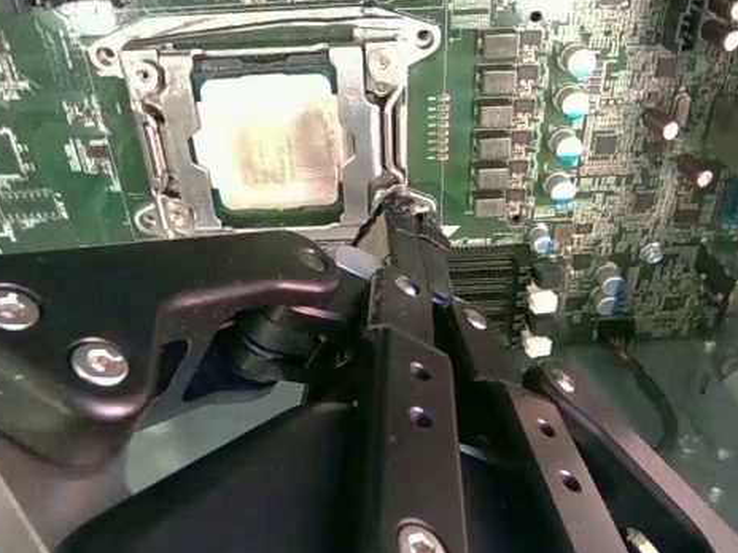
Work out which of the surface at (557, 512) and the cover at (372, 89) is closer to the camera.
Of the surface at (557, 512) and the cover at (372, 89), the shallower in depth is the surface at (557, 512).
Work out which of the surface at (430, 444) and the cpu at (269, 140) is closer to the camera.
Of the surface at (430, 444) and the cpu at (269, 140), the shallower in depth is the surface at (430, 444).
Work out which of the surface at (35, 247) and the surface at (633, 437) is closer to the camera.
Of the surface at (35, 247) and the surface at (633, 437), the shallower in depth is the surface at (633, 437).
Work out which of the surface at (153, 37) and the surface at (239, 356) is closer to the camera.
Of the surface at (153, 37) and the surface at (239, 356), the shallower in depth is the surface at (239, 356).
